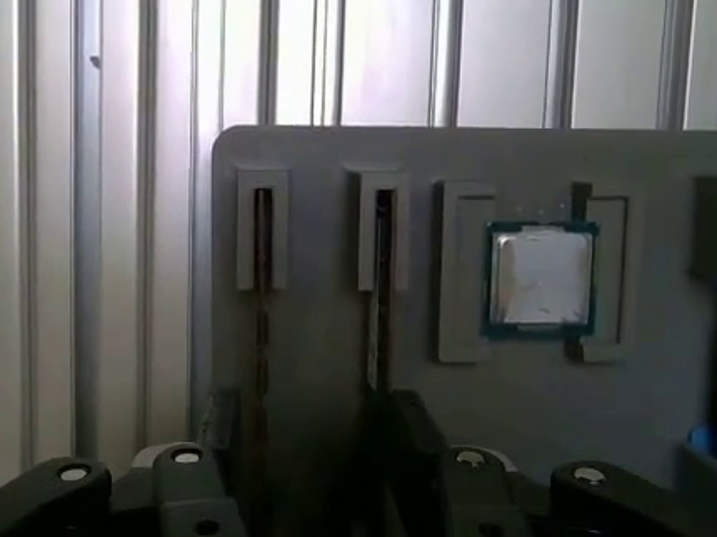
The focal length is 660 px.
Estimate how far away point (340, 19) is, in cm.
21.6
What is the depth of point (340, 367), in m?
0.220
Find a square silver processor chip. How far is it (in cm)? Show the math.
Pixel: (541, 264)
Opposite edges: (490, 276), (591, 278)
Apparent span = sqrt((591 - 490)^2 + (278 - 276)^2) = 101 px
True span: about 3.3 cm
Depth = focal length * true span / apparent span = 660 * 3.3 / 101 = 21.6 cm
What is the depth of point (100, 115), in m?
0.218
